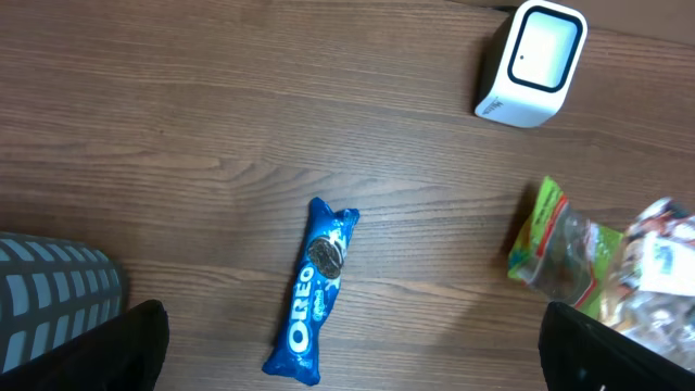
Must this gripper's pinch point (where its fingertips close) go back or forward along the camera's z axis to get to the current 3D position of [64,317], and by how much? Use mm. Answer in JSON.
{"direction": "forward", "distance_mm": 157}

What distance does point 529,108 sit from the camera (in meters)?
0.416

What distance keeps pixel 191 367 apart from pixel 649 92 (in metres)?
0.704

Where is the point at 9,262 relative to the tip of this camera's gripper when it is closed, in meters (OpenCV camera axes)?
(-0.212, 0.007, 0.124)

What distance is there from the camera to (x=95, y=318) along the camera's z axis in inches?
11.71

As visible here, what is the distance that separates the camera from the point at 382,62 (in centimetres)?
45.5

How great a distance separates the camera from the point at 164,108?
0.414 metres

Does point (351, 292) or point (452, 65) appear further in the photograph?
point (452, 65)

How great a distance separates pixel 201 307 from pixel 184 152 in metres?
0.179

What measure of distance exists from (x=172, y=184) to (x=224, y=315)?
0.162 meters

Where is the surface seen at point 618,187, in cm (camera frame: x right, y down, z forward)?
(36.9, -1.3, 47.8)

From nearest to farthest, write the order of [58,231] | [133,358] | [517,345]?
[133,358], [58,231], [517,345]

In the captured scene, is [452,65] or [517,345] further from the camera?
[452,65]

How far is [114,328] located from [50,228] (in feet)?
1.367

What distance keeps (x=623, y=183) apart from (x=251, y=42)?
0.530m

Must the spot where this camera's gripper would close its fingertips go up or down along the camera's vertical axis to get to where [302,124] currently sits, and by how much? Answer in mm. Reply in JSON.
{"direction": "up", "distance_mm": 123}

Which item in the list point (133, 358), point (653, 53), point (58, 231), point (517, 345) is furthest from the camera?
point (653, 53)

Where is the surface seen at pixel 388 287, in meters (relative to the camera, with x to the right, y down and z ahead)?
(0.047, 0.108, 0.423)

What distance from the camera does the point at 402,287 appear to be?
1.396ft

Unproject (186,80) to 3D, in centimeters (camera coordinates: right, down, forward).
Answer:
(-19.5, -13.9, 42.0)

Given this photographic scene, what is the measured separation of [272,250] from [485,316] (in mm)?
274

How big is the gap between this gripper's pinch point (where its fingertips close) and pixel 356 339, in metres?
0.344

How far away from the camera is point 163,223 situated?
399mm

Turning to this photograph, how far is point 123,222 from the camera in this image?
39.4 centimetres

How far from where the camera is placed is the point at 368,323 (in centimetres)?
41.6

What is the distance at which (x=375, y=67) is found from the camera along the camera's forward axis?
0.452 metres
